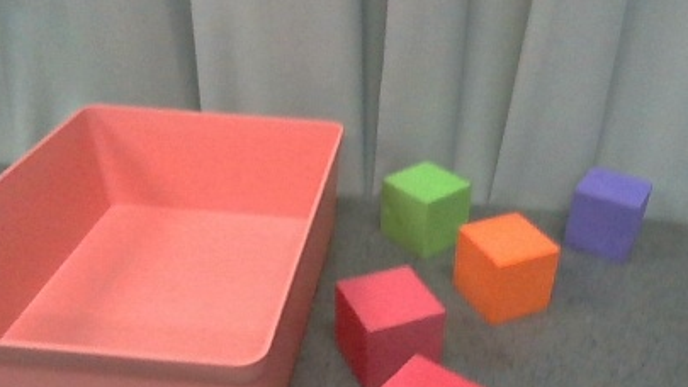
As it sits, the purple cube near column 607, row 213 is 6.3 cm tall.
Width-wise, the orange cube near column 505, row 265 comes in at 8.3 cm.
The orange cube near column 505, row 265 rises 6.1 cm from the tabletop.
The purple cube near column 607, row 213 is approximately 6.6 cm in width.
